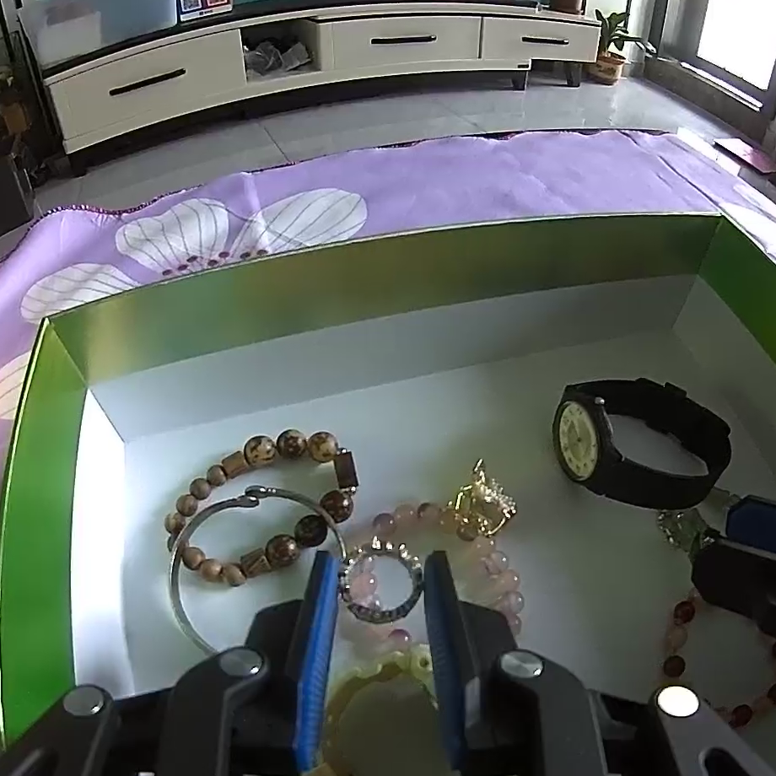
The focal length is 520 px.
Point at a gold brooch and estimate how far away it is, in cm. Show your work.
Position in the image: (483, 505)
Opposite edges: (457, 519), (500, 486)
Apparent span = √((500 − 457)² + (519 − 486)²) = 54 px
Physical span ≈ 1.8 cm
Depth = focal length × physical span / apparent span = 520 × 1.8 / 54 = 17.3 cm
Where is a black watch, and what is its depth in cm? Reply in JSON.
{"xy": [590, 460], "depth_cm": 16.9}
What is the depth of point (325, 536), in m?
0.17
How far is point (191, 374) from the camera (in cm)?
17.8
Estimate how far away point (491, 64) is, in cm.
152.1
